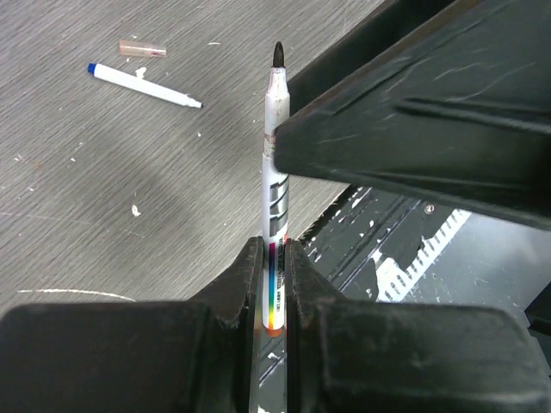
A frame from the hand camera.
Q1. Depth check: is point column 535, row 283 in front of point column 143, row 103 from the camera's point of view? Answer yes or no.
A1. No.

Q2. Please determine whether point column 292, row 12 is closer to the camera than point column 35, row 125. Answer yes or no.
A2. No.

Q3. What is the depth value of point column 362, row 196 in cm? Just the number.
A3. 34.0

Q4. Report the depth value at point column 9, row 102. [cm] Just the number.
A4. 23.0

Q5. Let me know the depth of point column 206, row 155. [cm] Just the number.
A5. 28.1

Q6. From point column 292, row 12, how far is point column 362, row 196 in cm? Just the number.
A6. 18.4

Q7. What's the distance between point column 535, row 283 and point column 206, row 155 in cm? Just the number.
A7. 45.7

